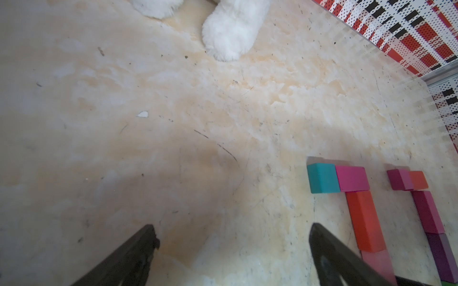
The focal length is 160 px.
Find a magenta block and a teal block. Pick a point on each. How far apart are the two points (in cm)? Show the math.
Magenta block: at (352, 177), depth: about 19.4 cm
Teal block: at (323, 180), depth: about 17.2 cm
Offset in the image plane: about 4.7 cm
Depth offset = 19.4 - 17.2 = 2.2 cm
Total distance = sqrt(offset in the image plane^2 + depth offset^2) = sqrt(4.7^2 + 2.2^2) = 5.2 cm
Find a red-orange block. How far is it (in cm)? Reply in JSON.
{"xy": [361, 206], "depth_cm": 18.7}
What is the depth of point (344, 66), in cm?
30.7
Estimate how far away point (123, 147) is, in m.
0.116
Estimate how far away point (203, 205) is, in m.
0.128
